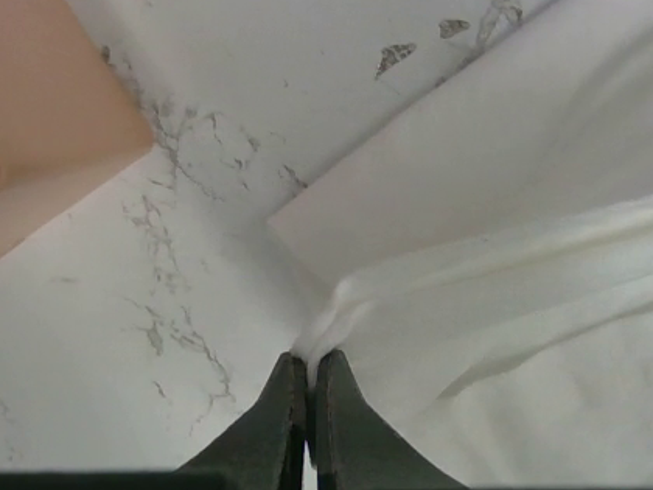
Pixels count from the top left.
which nearer point (206,433) or point (319,103): Point (319,103)
point (649,380) observed depth: 0.208 m
estimated depth of point (216,103): 0.207 m
